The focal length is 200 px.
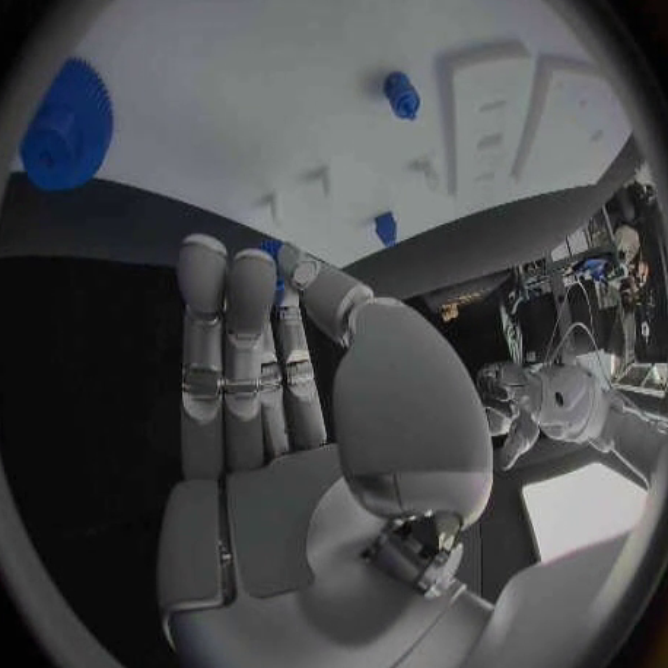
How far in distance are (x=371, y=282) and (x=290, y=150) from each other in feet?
1.05

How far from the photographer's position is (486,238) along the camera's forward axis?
256mm

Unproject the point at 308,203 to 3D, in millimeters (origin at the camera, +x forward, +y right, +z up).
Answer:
(142, -20, 83)

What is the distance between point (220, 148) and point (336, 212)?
10.4 cm

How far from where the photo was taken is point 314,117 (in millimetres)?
78

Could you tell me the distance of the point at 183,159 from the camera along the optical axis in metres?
0.07

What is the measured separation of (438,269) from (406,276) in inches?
2.96

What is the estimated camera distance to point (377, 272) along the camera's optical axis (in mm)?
347

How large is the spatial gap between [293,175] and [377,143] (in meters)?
0.06

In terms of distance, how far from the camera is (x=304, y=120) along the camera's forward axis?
0.08 metres

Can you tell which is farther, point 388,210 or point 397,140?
point 388,210

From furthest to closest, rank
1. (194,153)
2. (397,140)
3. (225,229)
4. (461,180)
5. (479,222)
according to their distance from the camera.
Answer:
1. (479,222)
2. (225,229)
3. (461,180)
4. (397,140)
5. (194,153)

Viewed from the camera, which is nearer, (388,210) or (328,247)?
(388,210)

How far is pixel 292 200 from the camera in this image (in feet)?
0.44

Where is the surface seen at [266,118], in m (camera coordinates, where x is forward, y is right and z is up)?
(0.072, -0.033, 0.087)

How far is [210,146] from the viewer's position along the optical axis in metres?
0.07

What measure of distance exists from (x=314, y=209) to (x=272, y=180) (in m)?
0.05

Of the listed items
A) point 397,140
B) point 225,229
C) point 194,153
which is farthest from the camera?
point 225,229

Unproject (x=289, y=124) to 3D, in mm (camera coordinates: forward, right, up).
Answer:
(79, -22, 88)

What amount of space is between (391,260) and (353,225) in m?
0.14

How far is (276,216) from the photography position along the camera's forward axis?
0.12m

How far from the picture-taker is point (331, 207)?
15.3 centimetres
